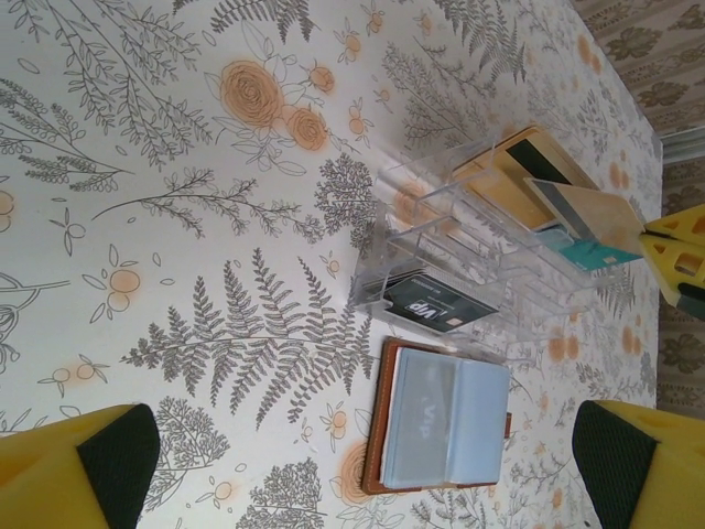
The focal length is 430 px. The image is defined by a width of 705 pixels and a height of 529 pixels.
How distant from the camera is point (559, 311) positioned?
0.479 metres

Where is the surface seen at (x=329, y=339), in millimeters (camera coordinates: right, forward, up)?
(-17, 278, -48)

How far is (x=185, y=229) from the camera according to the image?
0.732ft

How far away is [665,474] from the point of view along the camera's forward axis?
0.066 m

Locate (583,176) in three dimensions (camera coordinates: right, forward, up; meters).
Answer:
(0.136, 0.256, 0.053)

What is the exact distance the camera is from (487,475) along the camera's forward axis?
35.2cm

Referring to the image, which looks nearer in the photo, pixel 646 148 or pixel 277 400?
pixel 277 400

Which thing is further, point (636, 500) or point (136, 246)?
point (136, 246)

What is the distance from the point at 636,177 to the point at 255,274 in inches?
27.01

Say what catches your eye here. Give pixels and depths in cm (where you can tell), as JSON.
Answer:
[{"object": "card holder", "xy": [441, 430], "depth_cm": 32.4}, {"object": "black card", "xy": [435, 303], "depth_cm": 29.0}, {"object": "teal card", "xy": [589, 248]}]

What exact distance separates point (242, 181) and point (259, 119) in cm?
4.0

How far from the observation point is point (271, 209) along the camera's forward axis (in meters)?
0.257

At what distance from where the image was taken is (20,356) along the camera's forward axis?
6.94 inches

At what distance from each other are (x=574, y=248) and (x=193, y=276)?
27.2 cm

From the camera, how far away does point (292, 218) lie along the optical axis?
0.265 metres

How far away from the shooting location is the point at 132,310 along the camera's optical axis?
20.4cm

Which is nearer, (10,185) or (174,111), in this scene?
(10,185)

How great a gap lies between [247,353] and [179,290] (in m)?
0.052
